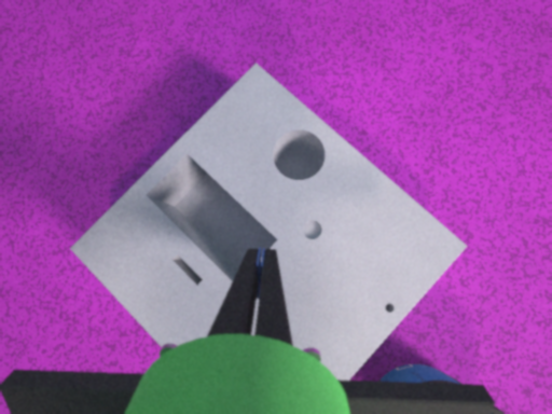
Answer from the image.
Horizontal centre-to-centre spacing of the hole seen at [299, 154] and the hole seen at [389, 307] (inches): 4 inches
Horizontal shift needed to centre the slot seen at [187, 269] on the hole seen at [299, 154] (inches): 4 inches
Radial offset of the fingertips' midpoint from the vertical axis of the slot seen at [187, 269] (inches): 2 inches
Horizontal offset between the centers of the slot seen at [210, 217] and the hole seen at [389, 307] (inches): 4 inches
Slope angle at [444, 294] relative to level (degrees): 0°
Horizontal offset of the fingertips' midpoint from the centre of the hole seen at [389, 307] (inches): 3 inches
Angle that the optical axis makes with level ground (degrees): 82°
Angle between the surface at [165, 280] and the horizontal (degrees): 0°
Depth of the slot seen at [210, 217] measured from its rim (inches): 2 inches
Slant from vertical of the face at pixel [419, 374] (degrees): 4°
